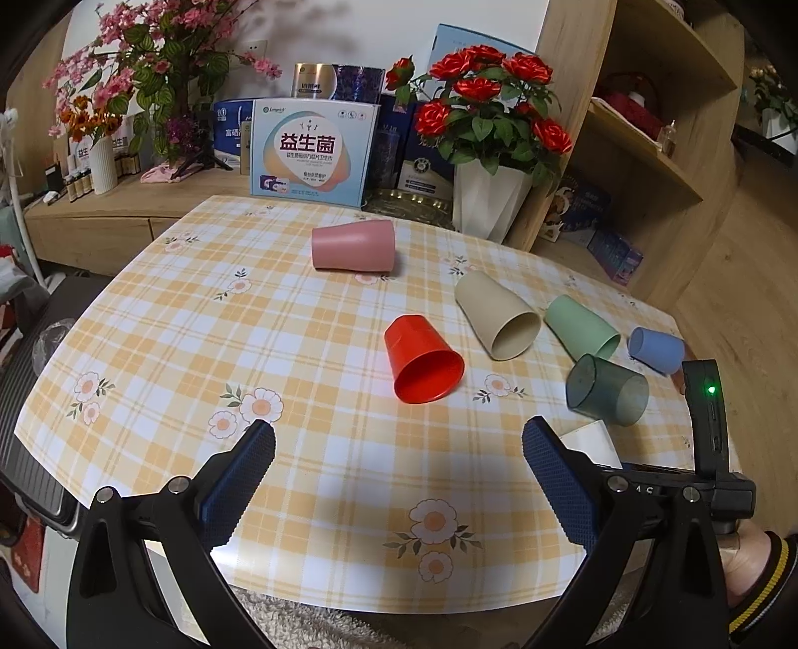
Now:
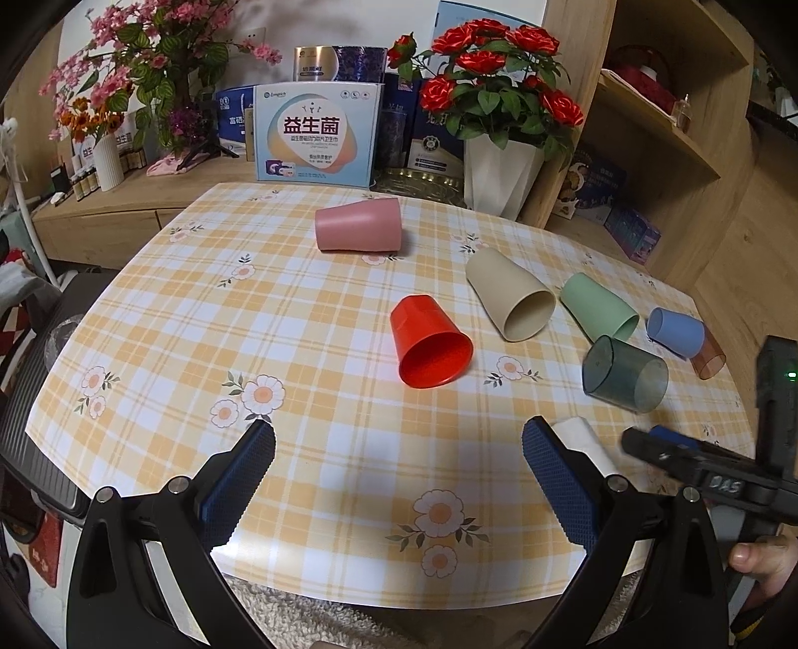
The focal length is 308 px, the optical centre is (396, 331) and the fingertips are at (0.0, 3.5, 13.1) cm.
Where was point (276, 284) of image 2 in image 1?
[272, 300]
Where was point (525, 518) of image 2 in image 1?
[515, 525]
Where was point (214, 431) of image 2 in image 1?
[213, 441]
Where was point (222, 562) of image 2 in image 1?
[221, 571]
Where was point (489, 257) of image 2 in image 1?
[476, 279]
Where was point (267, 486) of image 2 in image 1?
[266, 496]
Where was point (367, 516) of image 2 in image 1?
[364, 524]
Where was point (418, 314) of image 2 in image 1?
[412, 333]
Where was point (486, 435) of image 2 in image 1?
[476, 448]
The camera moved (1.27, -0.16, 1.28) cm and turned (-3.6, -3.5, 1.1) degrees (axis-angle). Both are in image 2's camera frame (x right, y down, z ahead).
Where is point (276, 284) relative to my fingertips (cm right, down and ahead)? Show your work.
Same point in image 1: (272, 300)
Lens distortion: small
Without the rotation = (272, 300) rotated by (3.6, 3.5, -1.1) degrees = (292, 283)
Shift in x = 292 - 276 = 16 px
Pixels from centre = 292 - 396 = -104 px
Depth = (focal length * move right - pixels from centre * move ahead) / shift = (308 * 1.27 - (-104) * 1.28) / 16 = (391.16 - (-133.12)) / 16 = 524.28 / 16 = 32.8 cm
Right of the camera: about -13.7 cm
Down from the camera: about -5.3 cm
Offset = (right, down, depth) - fingertips = (-13.7, -5.3, 32.8) - (0.0, 3.5, 13.1) = (-13.7, -8.8, 19.7) cm
Between the fingers? no
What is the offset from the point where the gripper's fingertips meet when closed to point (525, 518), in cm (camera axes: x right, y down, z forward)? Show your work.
Same point in image 1: (515, 525)
Lens distortion: too large to triangulate
Depth by eye: about 19.9 cm
Right of the camera: about 10.4 cm
Down from the camera: about 15.1 cm
Offset = (right, down, depth) - fingertips = (10.4, 15.1, 19.9) - (0.0, 3.5, 13.1) = (10.4, 11.6, 6.8) cm
Between the fingers? no
